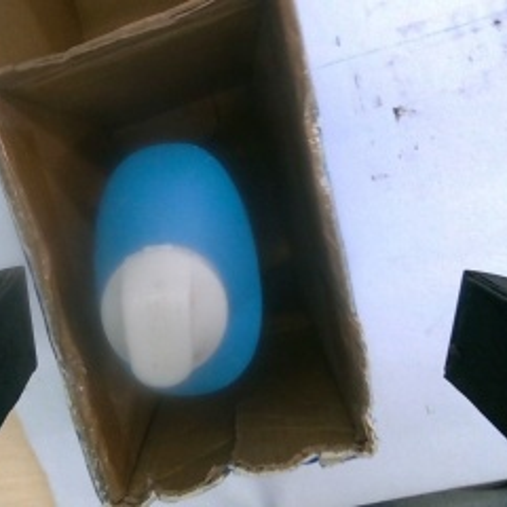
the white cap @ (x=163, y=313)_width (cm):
3
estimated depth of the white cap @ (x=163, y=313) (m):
0.11
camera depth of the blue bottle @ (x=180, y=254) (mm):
117
